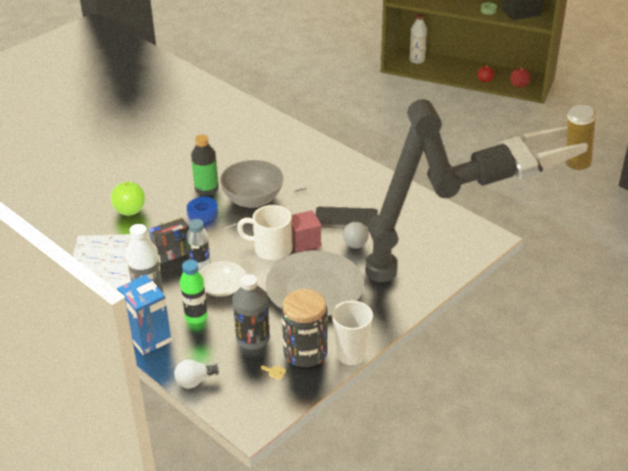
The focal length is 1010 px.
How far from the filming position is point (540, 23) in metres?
3.73

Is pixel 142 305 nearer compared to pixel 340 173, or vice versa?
pixel 142 305

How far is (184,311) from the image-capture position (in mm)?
2032

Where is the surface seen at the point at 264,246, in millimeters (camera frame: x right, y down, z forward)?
(-106, 24, 2168)

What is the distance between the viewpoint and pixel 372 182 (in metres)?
2.40

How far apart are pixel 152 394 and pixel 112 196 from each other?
28.00 inches

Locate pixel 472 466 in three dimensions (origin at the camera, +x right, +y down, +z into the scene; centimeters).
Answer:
(40.1, 58.5, 256.5)

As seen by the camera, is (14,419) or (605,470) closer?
(14,419)

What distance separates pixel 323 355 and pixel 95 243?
1.974 ft

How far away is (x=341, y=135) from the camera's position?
3721mm

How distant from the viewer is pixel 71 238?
2250 mm

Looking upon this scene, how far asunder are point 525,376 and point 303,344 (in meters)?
1.10

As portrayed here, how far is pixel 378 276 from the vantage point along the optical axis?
211.3 cm

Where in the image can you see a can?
(581, 134)

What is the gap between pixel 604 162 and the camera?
3.57 meters

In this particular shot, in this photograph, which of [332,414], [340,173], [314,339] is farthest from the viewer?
[332,414]

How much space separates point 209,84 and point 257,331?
1.01m

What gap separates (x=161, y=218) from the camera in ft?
7.56

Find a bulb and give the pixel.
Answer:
(193,373)
